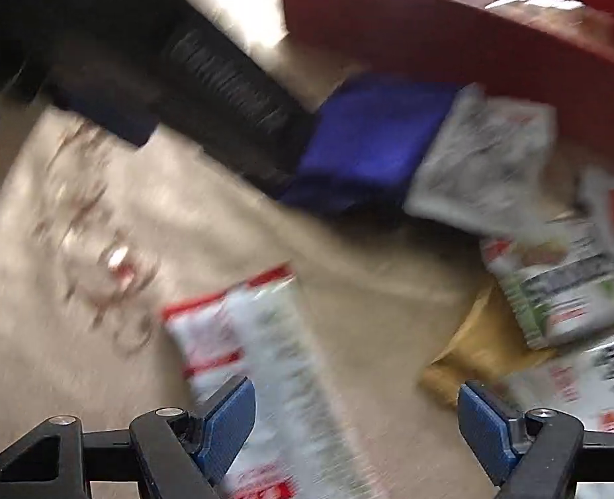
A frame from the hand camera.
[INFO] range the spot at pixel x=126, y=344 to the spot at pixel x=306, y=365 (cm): 8.1
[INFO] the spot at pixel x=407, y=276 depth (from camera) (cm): 21.9
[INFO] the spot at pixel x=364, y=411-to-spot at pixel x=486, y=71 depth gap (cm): 6.8
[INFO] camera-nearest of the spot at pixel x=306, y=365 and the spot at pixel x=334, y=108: spot at pixel x=306, y=365
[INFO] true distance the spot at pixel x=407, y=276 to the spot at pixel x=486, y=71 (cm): 13.3
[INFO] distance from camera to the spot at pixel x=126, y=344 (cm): 20.7
